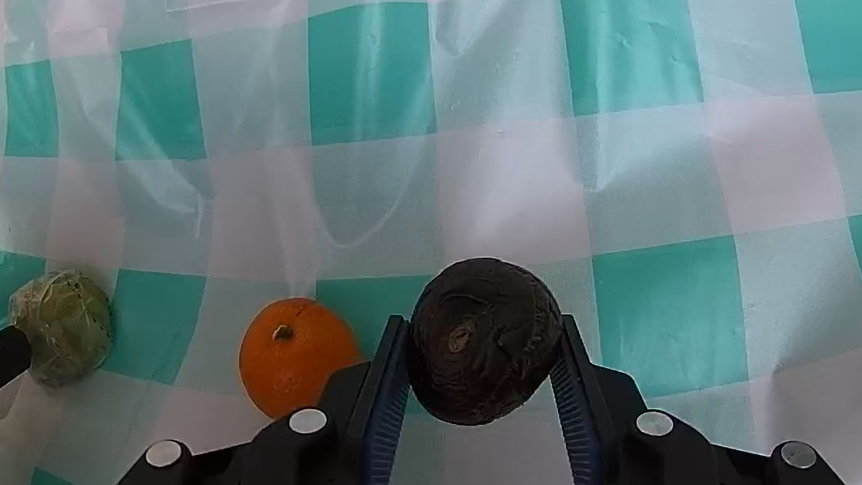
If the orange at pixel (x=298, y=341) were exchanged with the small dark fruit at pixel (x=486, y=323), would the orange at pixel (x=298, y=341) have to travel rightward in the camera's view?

yes

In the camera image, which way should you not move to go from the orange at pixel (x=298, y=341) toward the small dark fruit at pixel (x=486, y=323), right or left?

left

